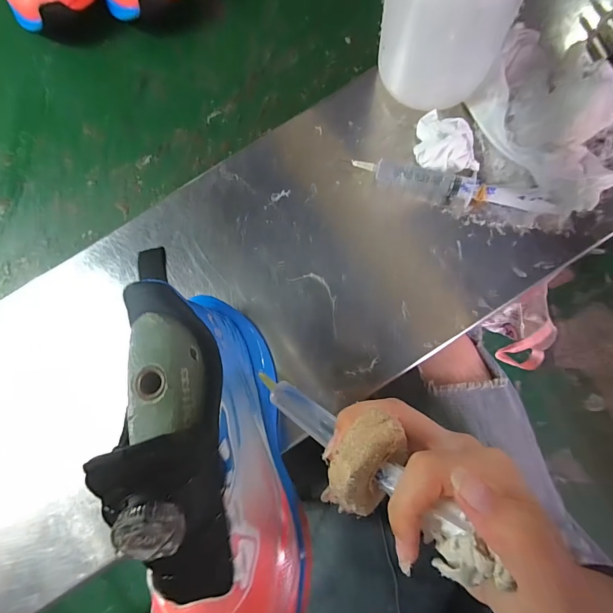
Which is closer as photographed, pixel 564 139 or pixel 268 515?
pixel 268 515

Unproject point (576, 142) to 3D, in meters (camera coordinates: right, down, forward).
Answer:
(0.198, -0.120, 0.272)

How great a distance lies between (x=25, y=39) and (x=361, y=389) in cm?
51.6

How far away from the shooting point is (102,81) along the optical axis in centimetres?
39.7

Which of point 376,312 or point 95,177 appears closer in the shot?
point 376,312

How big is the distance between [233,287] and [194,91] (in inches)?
8.79

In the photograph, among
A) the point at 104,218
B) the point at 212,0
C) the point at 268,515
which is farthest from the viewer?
the point at 212,0

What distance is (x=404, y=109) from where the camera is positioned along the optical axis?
32.3 cm

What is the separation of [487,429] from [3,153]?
56.0 centimetres

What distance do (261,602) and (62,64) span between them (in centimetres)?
53.0

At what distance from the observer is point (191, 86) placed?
15.05 inches

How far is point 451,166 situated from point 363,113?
0.305ft

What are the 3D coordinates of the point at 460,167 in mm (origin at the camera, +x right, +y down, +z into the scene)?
(122, -110, 295)

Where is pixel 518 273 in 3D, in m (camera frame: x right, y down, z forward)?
(0.167, -0.026, 0.292)

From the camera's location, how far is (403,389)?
35.9 centimetres

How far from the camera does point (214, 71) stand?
1.263 ft

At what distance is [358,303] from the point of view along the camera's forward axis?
29.9 centimetres

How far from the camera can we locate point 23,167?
38.4cm

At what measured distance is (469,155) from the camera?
0.295 metres

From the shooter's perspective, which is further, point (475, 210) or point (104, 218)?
point (104, 218)

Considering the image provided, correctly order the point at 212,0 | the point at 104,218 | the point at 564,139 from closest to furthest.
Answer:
the point at 564,139
the point at 104,218
the point at 212,0

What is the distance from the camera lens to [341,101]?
0.333 m

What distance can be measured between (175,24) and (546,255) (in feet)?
1.419
